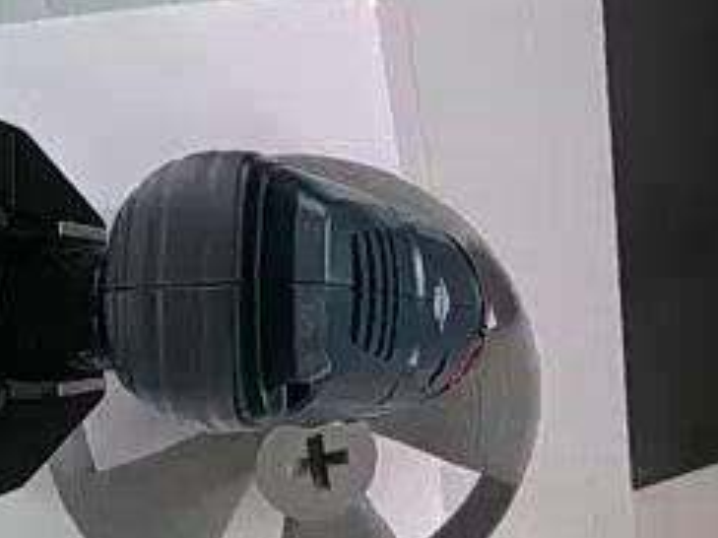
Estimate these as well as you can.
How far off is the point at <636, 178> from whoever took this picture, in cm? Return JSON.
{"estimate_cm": 125.0}
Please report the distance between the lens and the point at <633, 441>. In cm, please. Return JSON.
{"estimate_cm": 135.4}
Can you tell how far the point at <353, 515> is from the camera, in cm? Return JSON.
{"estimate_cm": 37.2}
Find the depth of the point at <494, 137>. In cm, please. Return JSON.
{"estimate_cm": 111.2}
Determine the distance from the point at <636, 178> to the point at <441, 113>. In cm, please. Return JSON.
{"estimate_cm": 44.4}
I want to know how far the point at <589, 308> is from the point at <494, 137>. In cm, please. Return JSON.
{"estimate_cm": 37.8}
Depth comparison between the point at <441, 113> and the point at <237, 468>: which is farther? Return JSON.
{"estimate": "point at <441, 113>"}
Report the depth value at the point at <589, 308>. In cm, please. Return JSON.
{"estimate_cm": 121.0}
